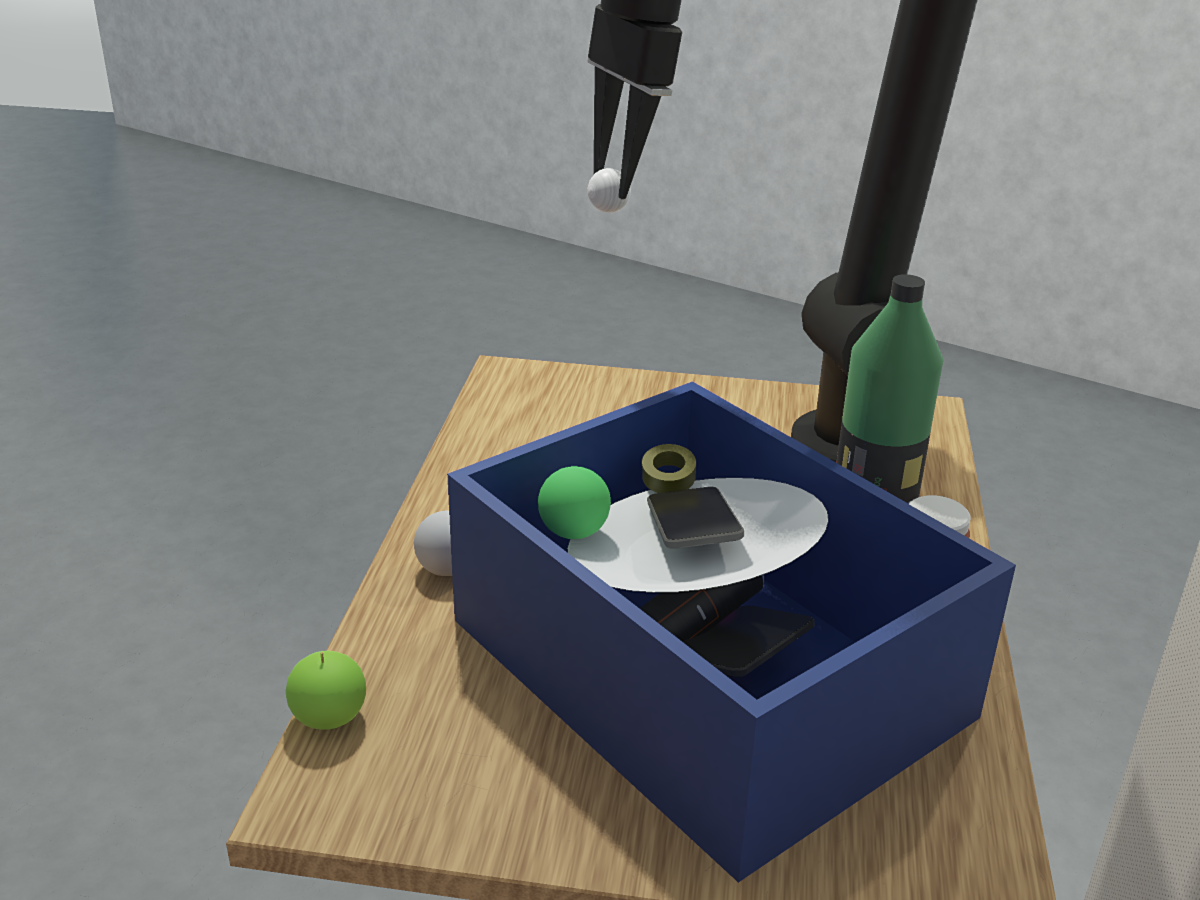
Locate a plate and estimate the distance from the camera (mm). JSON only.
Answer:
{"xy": [657, 567], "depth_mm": 1130}

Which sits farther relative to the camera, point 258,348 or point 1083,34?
point 258,348

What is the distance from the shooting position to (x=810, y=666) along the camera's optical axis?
1.194m

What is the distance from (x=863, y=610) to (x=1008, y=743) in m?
0.175

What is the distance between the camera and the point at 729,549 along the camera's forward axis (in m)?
1.139

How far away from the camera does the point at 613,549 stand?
117.2 centimetres

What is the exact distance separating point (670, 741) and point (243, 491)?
231.1 cm

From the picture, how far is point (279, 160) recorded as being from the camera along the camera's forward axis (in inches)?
202.10

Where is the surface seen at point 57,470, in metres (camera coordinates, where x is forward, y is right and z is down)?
(3.174, -1.352, 0.051)

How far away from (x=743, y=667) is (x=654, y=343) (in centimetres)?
284.0

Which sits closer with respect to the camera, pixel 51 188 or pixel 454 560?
pixel 454 560

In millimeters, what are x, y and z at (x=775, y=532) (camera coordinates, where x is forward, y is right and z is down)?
(1154, 159, 75)

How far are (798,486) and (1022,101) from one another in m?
2.627

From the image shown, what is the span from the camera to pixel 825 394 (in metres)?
1.463

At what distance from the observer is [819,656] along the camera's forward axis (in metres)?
1.207

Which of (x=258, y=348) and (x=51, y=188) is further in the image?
(x=51, y=188)

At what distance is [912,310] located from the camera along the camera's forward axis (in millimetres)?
1200

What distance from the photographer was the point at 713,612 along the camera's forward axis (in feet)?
3.695
